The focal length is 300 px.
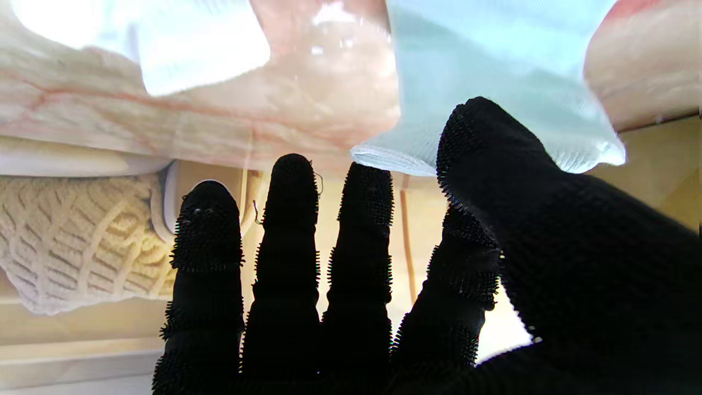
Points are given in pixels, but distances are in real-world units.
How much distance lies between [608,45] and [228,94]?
199mm

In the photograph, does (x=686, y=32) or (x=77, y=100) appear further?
(x=77, y=100)

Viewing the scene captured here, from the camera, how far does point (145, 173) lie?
402 millimetres

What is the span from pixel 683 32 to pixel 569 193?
13.0 centimetres

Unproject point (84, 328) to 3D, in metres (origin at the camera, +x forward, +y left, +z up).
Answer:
(0.323, 0.285, -0.139)

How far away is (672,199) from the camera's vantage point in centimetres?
17.4

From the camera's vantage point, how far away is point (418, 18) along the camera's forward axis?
0.380ft

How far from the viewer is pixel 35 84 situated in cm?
19.8

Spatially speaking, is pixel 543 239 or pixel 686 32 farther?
pixel 686 32

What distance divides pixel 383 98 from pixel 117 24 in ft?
0.429

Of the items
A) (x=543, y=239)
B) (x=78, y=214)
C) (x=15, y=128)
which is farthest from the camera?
(x=78, y=214)

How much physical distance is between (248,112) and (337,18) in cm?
12.3

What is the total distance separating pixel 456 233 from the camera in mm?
95

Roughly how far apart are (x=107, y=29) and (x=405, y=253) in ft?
1.584

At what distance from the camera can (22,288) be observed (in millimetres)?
312

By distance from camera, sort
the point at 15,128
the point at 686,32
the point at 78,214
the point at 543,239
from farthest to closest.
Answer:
the point at 78,214, the point at 15,128, the point at 686,32, the point at 543,239

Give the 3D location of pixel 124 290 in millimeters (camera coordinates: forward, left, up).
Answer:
(359, 267, -108)

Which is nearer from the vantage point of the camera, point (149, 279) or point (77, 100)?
point (77, 100)

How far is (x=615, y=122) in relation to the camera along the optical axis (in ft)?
0.620

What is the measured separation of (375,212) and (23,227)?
1.458 ft

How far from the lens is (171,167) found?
41.5cm

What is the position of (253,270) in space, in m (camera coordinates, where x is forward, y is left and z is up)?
(0.428, 0.132, -0.100)

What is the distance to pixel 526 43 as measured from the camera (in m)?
0.118
